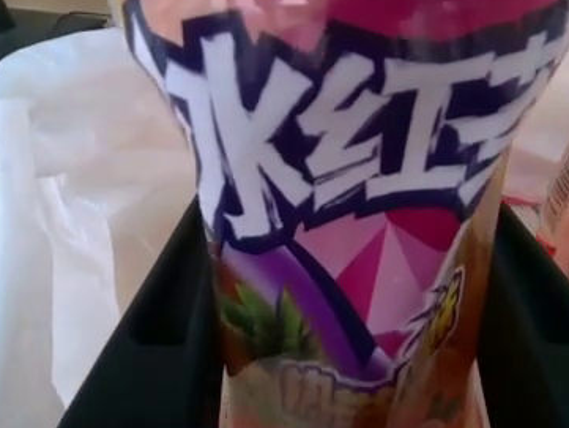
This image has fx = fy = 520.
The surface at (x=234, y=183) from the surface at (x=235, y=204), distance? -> Close to 3 mm.
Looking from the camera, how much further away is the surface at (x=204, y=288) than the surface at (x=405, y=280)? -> That's about 23 mm.
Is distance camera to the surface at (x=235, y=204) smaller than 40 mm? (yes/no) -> No.
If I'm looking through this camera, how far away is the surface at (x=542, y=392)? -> Roughly 71 mm.
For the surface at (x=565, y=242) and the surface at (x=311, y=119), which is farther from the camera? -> The surface at (x=565, y=242) is more distant.
